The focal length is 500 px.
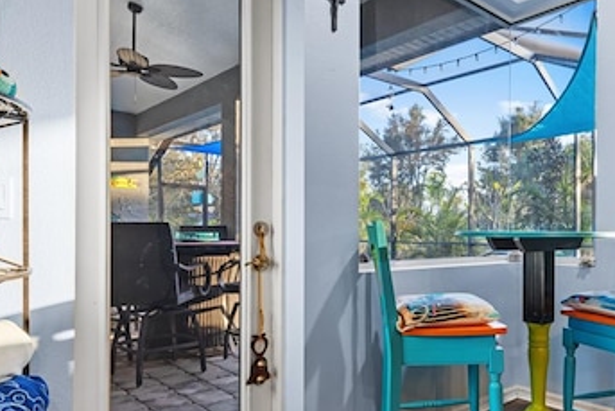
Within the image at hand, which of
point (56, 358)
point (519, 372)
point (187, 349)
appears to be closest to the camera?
point (56, 358)

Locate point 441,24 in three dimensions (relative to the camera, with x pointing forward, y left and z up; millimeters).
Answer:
(2880, -784, 1017)

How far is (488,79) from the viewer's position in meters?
3.02

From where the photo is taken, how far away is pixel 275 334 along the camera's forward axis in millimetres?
2097

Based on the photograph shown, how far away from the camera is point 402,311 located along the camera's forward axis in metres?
1.81

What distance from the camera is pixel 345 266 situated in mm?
2104

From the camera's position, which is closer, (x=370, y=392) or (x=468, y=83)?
(x=370, y=392)

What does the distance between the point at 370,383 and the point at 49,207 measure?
1.36m

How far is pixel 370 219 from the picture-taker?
2.39 meters

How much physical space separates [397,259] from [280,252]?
70cm

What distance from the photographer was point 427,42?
2.79m

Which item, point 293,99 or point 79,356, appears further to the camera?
point 293,99

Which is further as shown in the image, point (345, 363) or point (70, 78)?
point (345, 363)

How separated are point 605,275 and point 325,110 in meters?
1.72

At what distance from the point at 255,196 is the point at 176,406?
2.80 feet

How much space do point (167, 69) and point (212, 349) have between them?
3.44ft

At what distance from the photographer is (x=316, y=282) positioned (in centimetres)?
201

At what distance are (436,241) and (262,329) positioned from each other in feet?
3.69

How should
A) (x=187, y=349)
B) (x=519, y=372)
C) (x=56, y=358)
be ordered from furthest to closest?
(x=519, y=372), (x=187, y=349), (x=56, y=358)

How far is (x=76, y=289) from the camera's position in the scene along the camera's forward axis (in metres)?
1.72

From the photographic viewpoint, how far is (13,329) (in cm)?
139

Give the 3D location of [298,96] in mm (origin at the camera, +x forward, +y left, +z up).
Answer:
(2075, 13, 418)

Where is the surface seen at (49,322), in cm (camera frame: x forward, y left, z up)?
(161, 73, -35)
